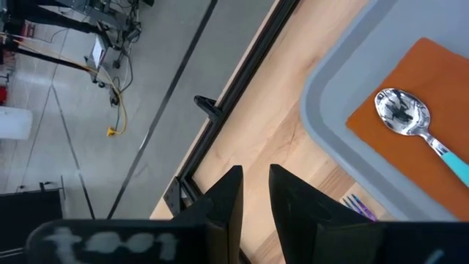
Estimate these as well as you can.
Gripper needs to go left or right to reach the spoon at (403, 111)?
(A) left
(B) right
B
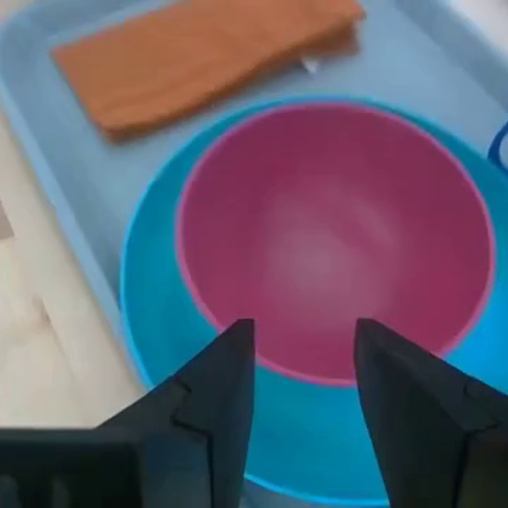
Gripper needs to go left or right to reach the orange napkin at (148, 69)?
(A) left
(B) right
A
